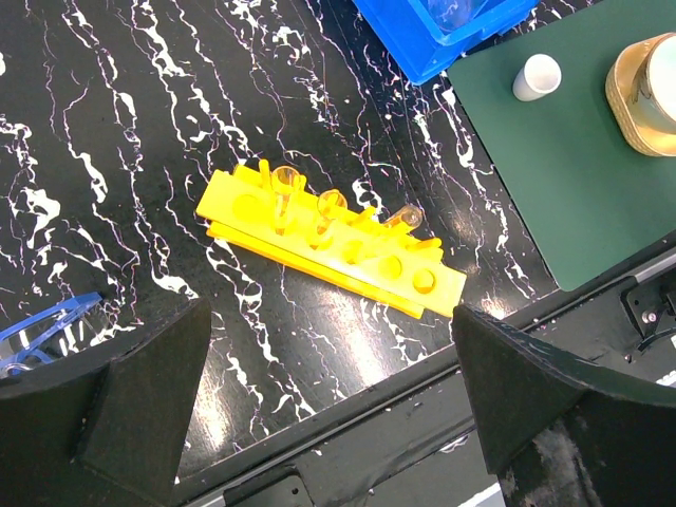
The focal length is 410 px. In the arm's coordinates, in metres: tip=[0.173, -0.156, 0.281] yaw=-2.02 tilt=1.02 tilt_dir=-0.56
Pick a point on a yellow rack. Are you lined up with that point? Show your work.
Yellow rack: at (327, 241)
Going straight down, the gripper lands at: (289, 315)
Offset right in the picture ≈ 0.024 m
Offset up in the picture ≈ 0.059 m
Picture right, in the arm's axes = (cos(yaw), sin(yaw)) = (cos(-2.02), sin(-2.02)) = (-0.434, -0.901)
Picture up, in the arm's axes = (-sin(yaw), cos(yaw)) = (0.901, -0.434)
Move = offset right × picture right + offset up × picture up = 0.024 × (-0.434, -0.901) + 0.059 × (0.901, -0.434) = (0.043, -0.047) m
New position = tip + move = (0.173, -0.156) + (0.043, -0.047) = (0.216, -0.203) m
Distance to move = √(0.043² + (-0.047)²) = 0.064 m
Lined up (within 0.02 m)? 0.064 ≥ 0.02, so no
